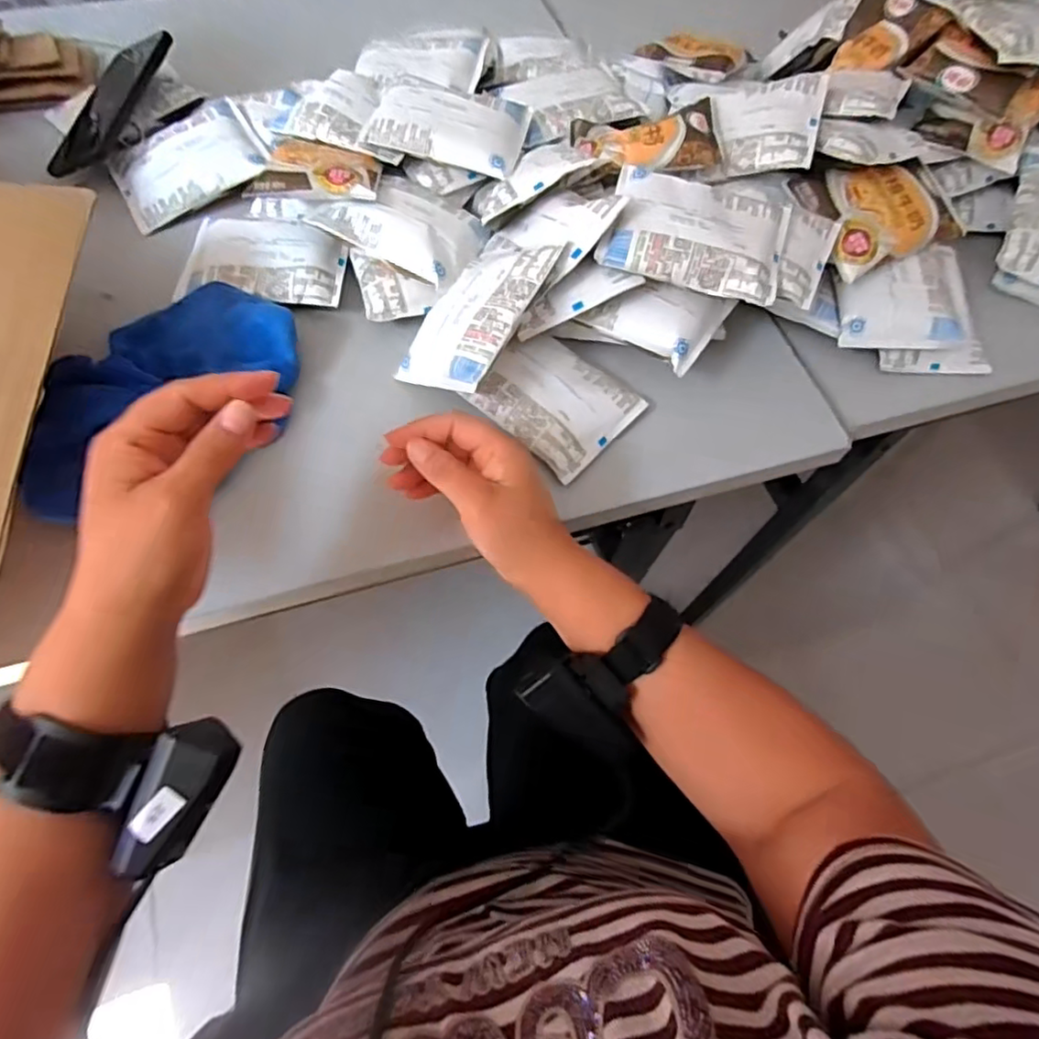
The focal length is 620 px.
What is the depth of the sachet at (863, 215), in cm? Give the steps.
Endpoints: (825, 261), (948, 207)
Physical span ≈ 11.1 cm
Apparent span = √((948 - 825)² + (261 - 207)²) = 134 px
Distance = focal length × physical span / apparent span = 620 × 11.1 / 134 = 51.4 cm
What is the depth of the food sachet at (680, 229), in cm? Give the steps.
Endpoints: (599, 244), (776, 292)
Physical span ≈ 13.6 cm
Apparent span = √((776 - 599)² + (292 - 244)²) = 183 px
Distance = focal length × physical span / apparent span = 620 × 13.6 / 183 = 46.1 cm
